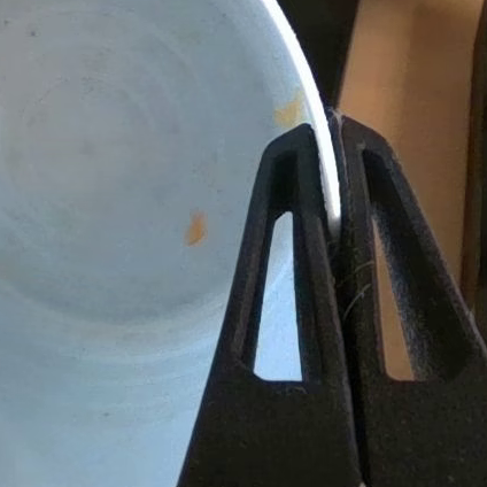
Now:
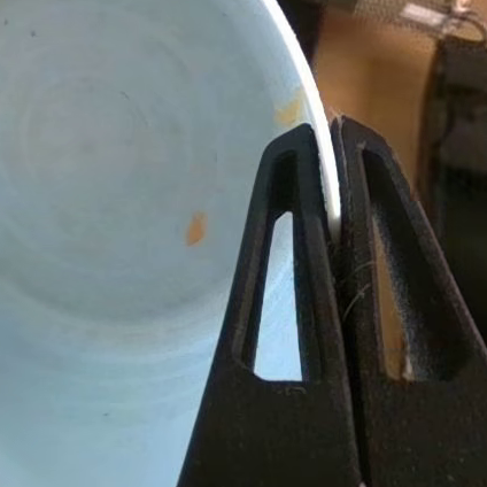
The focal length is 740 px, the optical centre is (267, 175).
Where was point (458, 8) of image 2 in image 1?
out of view
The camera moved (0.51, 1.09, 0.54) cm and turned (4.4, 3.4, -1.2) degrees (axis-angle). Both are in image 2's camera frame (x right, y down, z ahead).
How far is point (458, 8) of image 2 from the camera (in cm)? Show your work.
In image 1: out of view, so can't triangulate
Estimated depth: about 91.3 cm
